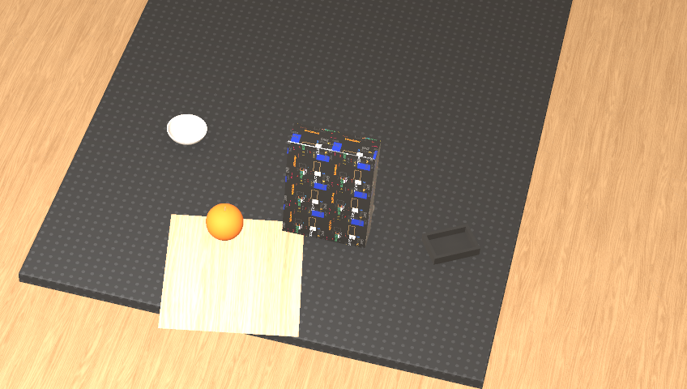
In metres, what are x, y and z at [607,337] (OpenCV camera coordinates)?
(0.670, 0.364, 4.699)

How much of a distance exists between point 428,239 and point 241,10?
830mm

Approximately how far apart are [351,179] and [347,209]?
3.61 inches

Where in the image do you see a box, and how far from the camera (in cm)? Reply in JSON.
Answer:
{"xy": [330, 185], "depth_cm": 380.4}

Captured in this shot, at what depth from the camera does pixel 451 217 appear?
400.1 centimetres

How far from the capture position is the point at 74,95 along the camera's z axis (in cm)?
515.2

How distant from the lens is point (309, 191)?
3833 mm

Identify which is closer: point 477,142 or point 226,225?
point 226,225

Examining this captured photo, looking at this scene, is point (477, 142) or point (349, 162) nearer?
point (349, 162)

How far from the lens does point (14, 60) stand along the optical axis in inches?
205.87

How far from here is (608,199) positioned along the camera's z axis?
197.79 inches

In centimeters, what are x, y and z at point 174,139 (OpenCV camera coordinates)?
(-37.2, -12.0, 406.7)

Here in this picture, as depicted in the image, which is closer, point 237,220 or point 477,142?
point 237,220

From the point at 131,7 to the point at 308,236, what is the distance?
1.70 m

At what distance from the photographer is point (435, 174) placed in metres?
4.08

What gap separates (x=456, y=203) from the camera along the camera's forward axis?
4.03 m

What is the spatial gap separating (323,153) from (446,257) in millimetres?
373

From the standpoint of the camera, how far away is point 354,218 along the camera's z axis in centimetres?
386.1
